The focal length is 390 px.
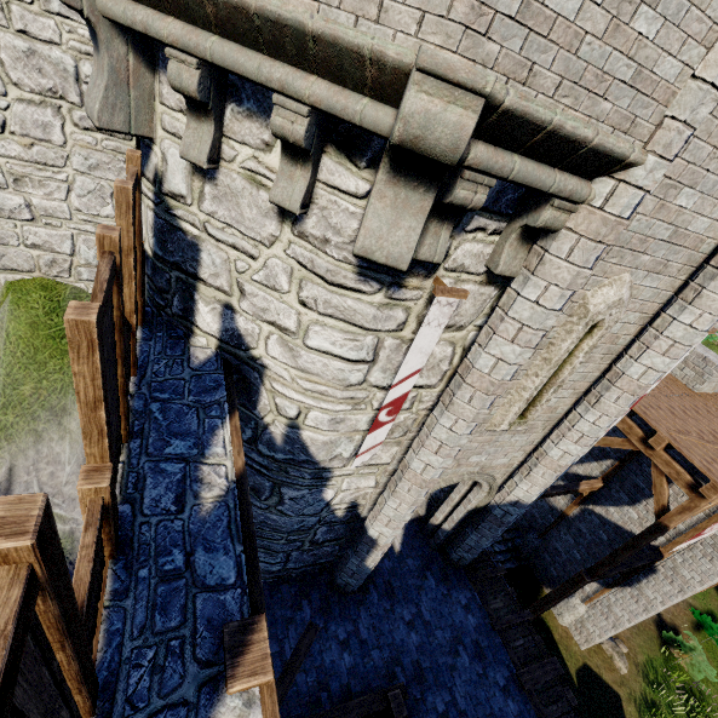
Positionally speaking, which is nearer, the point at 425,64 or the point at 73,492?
the point at 425,64

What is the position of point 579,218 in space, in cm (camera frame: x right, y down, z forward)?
(199, -126, 358)

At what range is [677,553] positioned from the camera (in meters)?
12.2

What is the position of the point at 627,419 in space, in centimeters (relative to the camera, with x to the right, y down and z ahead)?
(696, 159, 1016)

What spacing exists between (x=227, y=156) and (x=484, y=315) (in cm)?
324

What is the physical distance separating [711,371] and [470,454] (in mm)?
10007

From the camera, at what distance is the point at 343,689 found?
6.69 meters

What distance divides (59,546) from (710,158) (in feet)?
19.9

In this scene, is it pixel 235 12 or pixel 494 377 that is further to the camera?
pixel 494 377

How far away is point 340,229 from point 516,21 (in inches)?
72.7

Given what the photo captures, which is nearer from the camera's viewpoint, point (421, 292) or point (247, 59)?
point (247, 59)

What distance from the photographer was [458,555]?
29.6 ft

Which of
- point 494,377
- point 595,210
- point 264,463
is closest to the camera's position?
point 595,210

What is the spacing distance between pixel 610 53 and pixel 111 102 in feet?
13.6

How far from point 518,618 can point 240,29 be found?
36.3ft

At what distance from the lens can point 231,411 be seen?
4359 millimetres

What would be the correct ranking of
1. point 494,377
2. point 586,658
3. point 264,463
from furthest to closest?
1. point 586,658
2. point 264,463
3. point 494,377

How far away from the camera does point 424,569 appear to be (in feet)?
29.4

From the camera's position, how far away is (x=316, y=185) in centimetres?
353

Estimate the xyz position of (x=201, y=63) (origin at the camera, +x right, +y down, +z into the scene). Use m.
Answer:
(-1.27, -2.37, 3.15)

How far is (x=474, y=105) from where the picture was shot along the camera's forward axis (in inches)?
95.6

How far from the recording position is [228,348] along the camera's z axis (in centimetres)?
491

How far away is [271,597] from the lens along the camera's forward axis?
24.5ft
